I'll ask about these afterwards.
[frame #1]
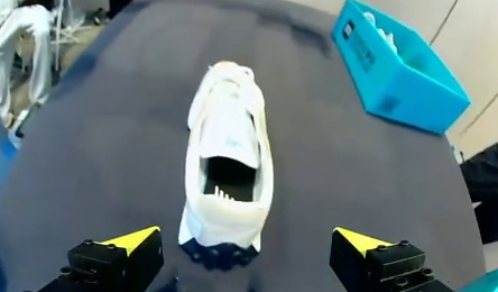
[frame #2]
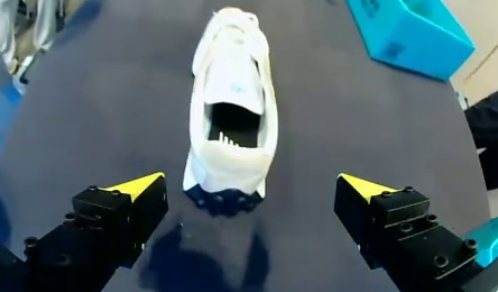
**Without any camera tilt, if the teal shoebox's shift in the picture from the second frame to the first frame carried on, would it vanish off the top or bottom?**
bottom

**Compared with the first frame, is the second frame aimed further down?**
yes

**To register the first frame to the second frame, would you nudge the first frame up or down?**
up

